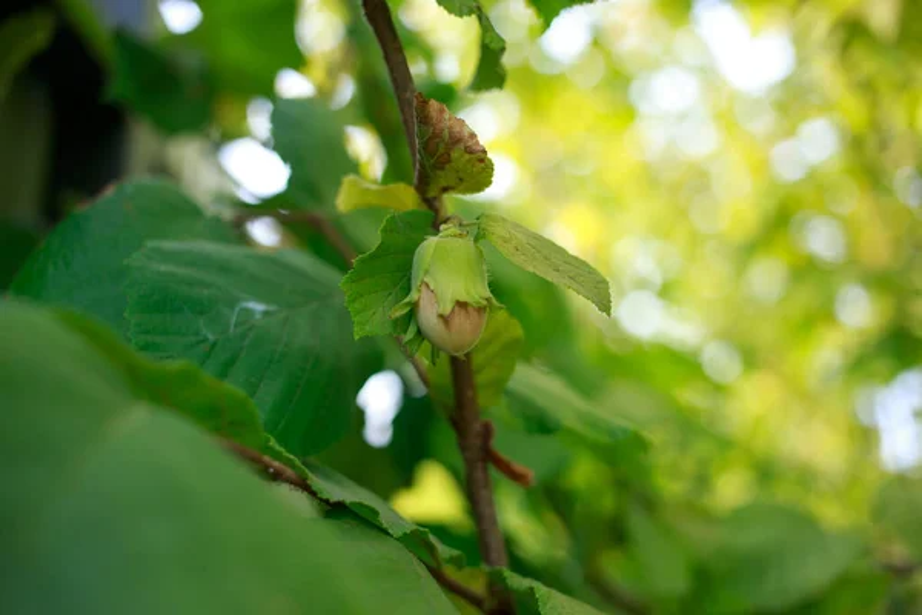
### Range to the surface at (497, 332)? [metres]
Around 0.33 m.

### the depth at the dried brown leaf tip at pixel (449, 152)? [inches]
11 in or so.

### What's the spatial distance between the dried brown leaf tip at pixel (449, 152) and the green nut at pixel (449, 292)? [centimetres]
The distance is about 3 cm.

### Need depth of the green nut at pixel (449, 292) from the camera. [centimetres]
28 cm or so.

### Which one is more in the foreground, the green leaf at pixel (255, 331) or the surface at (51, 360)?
The surface at (51, 360).

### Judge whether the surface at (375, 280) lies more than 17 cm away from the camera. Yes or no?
yes

